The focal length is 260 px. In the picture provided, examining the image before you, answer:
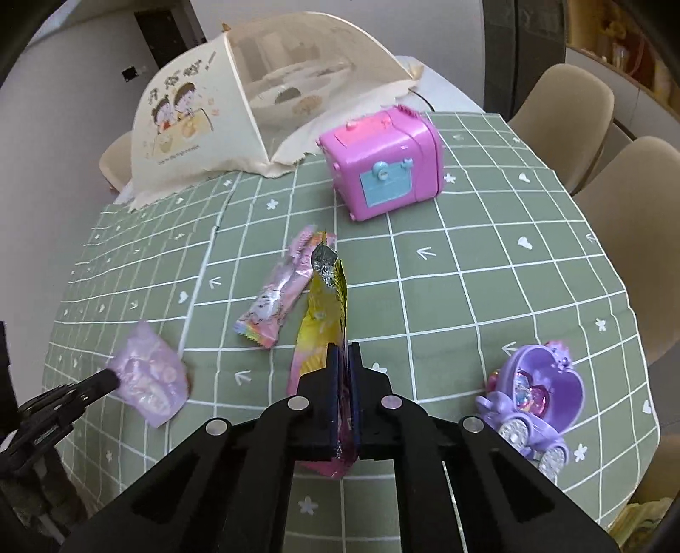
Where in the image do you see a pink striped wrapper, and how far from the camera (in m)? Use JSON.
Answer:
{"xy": [276, 298], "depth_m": 0.191}

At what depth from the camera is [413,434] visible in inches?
2.46

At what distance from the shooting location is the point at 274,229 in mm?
256

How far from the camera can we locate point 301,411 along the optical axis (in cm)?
7.3

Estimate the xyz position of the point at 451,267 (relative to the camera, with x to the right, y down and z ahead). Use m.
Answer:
(0.088, -0.014, 0.195)

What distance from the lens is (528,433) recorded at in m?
0.086

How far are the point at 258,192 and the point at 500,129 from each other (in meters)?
0.369

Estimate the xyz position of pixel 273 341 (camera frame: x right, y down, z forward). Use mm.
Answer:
(-49, 40, 181)

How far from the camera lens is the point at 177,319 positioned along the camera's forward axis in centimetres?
22.3

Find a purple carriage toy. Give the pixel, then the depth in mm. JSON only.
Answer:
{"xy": [536, 391], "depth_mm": 126}

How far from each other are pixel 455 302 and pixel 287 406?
148 millimetres

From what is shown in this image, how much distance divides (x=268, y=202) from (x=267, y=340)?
0.564 feet

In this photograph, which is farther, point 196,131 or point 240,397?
point 196,131

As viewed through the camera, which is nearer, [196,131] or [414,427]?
[414,427]

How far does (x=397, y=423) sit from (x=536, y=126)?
3.380ft

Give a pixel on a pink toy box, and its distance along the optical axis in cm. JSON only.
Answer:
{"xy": [383, 166], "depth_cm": 18.3}

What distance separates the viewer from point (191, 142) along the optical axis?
0.321 meters

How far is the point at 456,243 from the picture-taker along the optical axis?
0.206 m

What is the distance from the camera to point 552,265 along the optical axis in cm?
17.5

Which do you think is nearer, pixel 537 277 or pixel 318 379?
pixel 318 379
